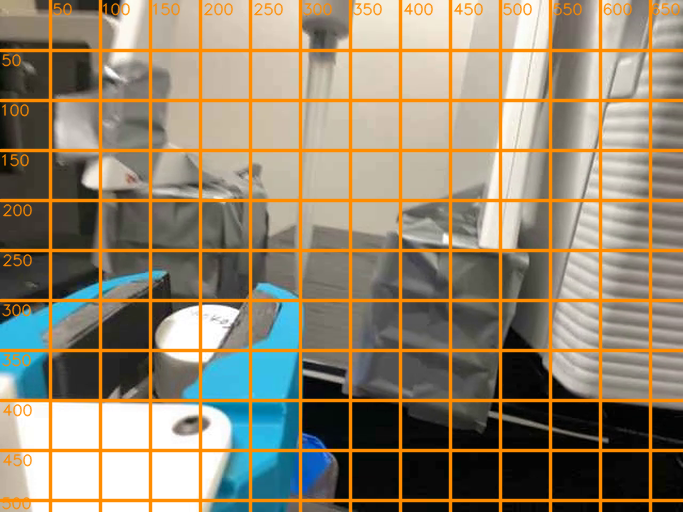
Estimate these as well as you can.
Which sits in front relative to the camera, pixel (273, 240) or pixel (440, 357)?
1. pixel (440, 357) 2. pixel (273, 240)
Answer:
1
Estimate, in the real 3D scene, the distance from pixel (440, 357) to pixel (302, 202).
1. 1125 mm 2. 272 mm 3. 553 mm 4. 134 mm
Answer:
4
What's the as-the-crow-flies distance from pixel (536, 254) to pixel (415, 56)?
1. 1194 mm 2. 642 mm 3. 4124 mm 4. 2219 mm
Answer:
2
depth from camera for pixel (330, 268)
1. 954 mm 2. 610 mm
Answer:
2
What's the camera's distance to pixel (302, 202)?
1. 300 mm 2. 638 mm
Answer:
1
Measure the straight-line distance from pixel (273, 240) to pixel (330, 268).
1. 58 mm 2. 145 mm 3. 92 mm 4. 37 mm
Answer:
2
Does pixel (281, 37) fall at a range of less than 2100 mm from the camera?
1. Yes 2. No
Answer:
1
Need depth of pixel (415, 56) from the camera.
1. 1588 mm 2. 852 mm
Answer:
2
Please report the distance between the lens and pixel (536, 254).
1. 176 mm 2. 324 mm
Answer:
2
